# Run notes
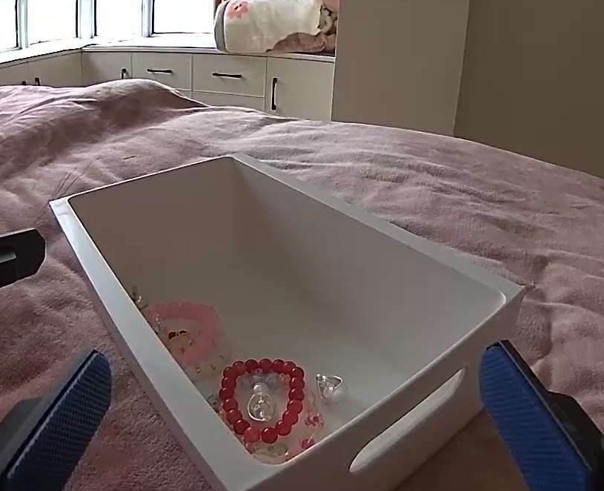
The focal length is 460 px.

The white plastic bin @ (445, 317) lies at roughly twenty-six centimetres from the camera.
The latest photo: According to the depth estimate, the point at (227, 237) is forty-four centimetres from the camera.
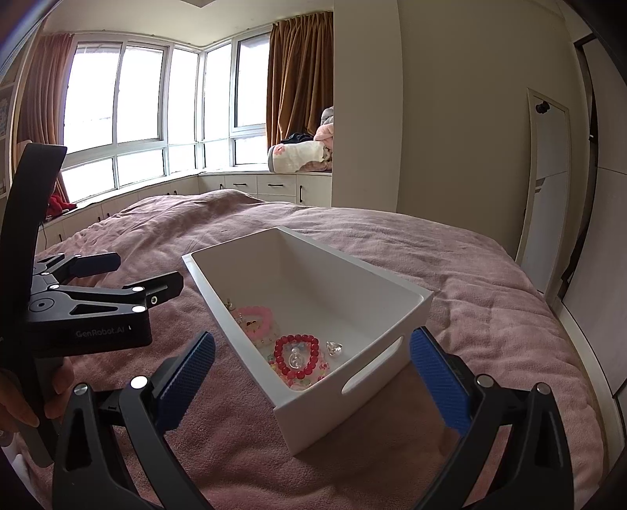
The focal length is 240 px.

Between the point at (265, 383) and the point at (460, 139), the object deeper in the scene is the point at (460, 139).
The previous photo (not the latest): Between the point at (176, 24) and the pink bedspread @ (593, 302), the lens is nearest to the pink bedspread @ (593, 302).
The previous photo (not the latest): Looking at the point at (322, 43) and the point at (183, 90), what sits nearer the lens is the point at (322, 43).
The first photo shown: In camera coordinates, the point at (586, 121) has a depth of one hundred fourteen centimetres.
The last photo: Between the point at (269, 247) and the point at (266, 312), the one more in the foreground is the point at (266, 312).
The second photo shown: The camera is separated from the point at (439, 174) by one hundred fourteen centimetres.
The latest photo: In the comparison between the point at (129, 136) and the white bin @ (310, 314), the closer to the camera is the white bin @ (310, 314).
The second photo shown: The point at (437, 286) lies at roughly forty centimetres from the camera.
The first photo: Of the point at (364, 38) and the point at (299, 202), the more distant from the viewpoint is the point at (364, 38).
